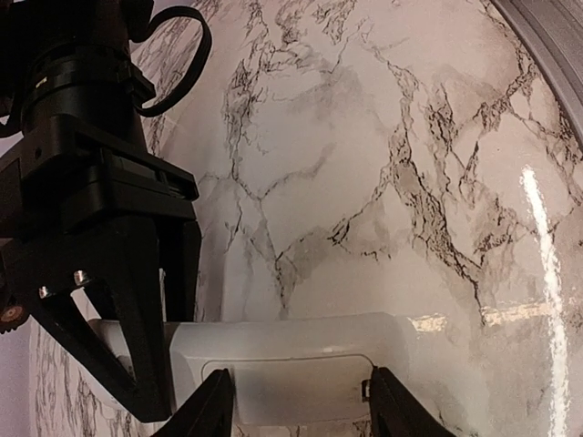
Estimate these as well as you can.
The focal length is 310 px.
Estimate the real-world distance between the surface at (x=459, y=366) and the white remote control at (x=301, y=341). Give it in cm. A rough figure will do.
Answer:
7 centimetres
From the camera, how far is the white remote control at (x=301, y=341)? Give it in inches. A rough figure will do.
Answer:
4 inches
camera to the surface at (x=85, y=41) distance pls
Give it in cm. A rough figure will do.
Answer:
9 centimetres
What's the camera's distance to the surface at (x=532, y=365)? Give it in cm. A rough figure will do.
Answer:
9 centimetres
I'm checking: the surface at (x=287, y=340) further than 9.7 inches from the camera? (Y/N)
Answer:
N
